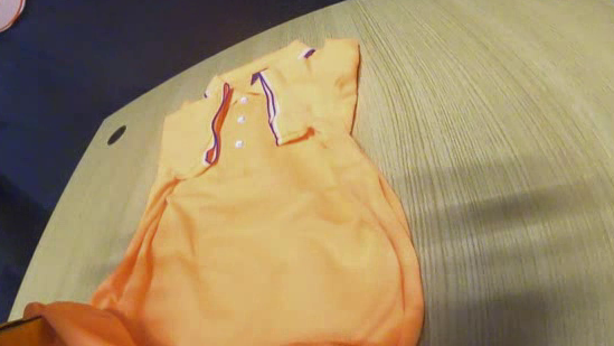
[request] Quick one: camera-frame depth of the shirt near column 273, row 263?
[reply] approximately 24.0 cm
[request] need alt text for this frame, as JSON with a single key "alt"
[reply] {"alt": "An orange polo shirt with white buttons lying on a light wood-grain table"}
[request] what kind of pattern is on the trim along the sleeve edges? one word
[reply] striped
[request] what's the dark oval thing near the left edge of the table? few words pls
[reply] a cable hole or grommet
